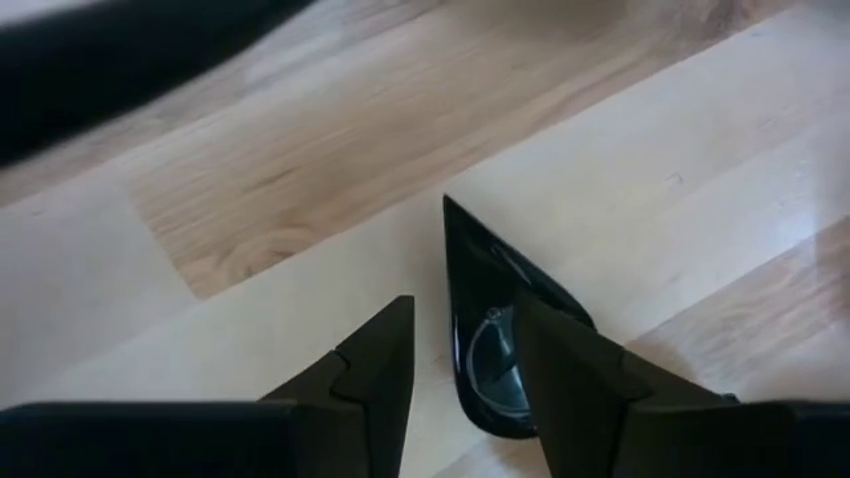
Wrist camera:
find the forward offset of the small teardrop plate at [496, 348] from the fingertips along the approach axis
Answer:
It's 2.7 cm.
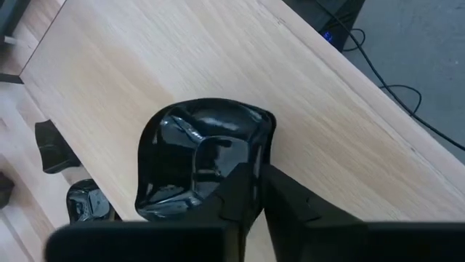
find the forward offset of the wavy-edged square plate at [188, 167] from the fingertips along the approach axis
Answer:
It's 2.4 cm.
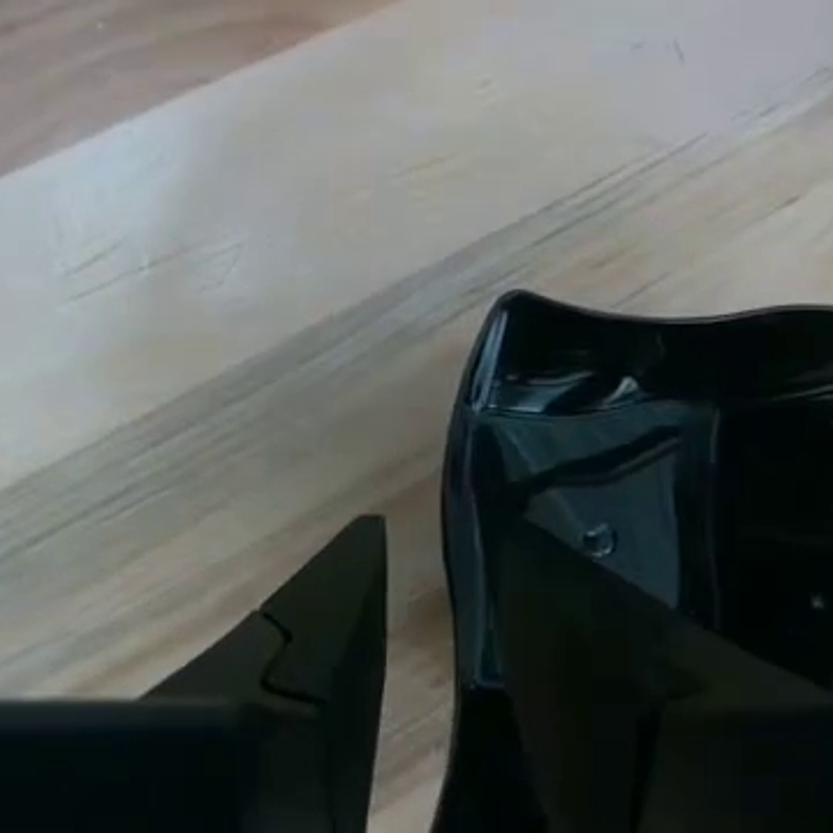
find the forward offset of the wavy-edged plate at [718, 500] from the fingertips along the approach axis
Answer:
It's 2.5 cm.
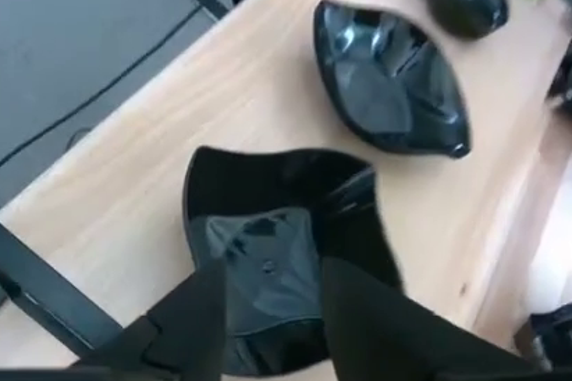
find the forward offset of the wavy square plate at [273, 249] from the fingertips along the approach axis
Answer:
It's 8.0 cm.
